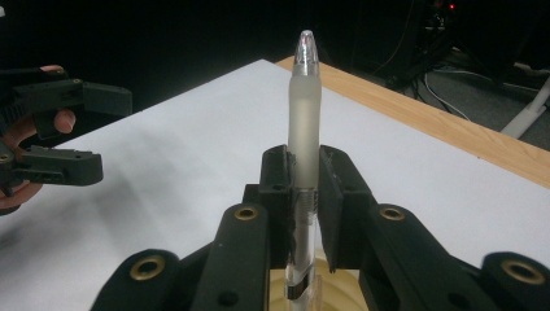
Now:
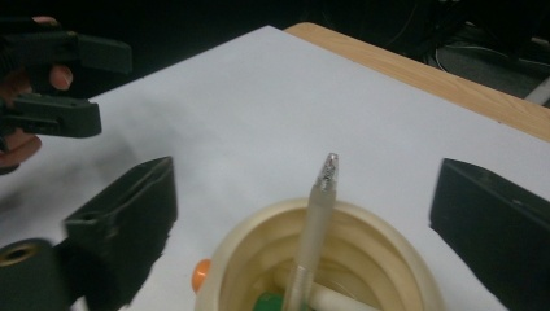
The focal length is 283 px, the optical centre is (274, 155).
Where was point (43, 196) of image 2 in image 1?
[42, 232]
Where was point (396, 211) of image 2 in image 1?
hidden
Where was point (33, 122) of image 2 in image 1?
[39, 174]
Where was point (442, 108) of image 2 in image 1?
[426, 143]
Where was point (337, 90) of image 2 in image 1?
[327, 124]
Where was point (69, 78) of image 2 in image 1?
[72, 121]
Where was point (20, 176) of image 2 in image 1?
[19, 213]
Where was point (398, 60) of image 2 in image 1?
[385, 93]
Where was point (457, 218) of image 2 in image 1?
on the gripper
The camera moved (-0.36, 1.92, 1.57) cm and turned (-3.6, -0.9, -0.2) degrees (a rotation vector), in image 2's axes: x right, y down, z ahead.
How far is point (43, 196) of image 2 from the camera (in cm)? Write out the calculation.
Match in image 1: (42, 232)
Lens distortion: small
Corrected for the turn = (42, 232) rotated by (3.6, 0.9, 0.2) degrees = (52, 212)
Shift in y = 212 − 196 = 16 px
Pixels from centre = 212 − 155 = 57 px
Depth = (focal length × move down − pixels from centre × move ahead) ÷ shift = (283 × 1.92 − 57 × 1.57) ÷ 16 = (543.36 − 89.49) ÷ 16 = 453.87 ÷ 16 = 28.4 cm
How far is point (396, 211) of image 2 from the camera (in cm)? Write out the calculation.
Match in image 1: hidden, so can't triangulate
Depth by eye ≈ 24.0 cm
